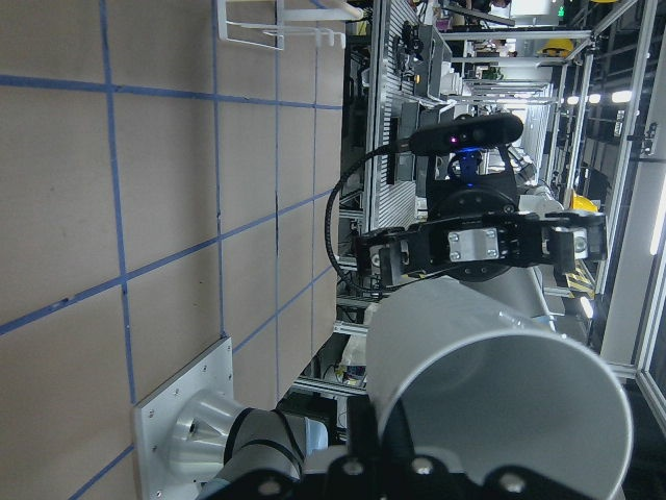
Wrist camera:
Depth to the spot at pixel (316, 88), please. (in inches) Its depth is about 48.5 in.
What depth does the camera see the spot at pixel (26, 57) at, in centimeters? Roughly 47.2 cm from the viewpoint.
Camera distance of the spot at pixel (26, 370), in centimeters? Estimated at 50.9 cm.
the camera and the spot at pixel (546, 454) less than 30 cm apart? Yep.
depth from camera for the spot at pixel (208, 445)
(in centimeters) The depth is 76.6 cm.
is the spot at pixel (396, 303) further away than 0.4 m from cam Nope.
